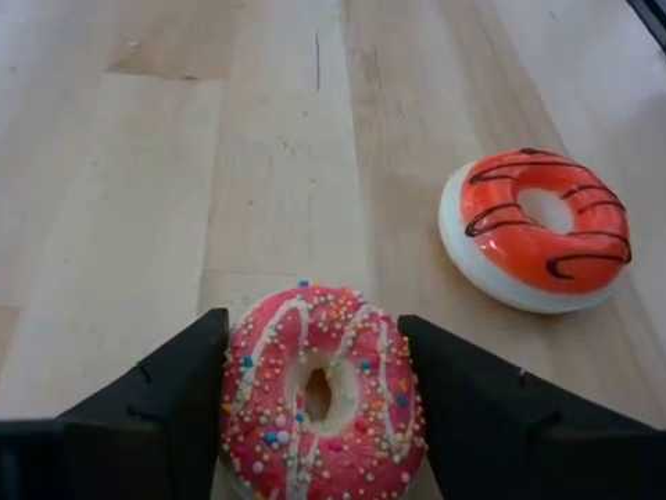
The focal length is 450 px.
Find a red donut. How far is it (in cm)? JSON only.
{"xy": [536, 228], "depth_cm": 11.2}
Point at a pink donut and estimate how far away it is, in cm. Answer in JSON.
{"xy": [319, 396], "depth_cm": 9.5}
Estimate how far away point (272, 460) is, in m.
0.081
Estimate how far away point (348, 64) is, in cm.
17.2
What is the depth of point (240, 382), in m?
0.088
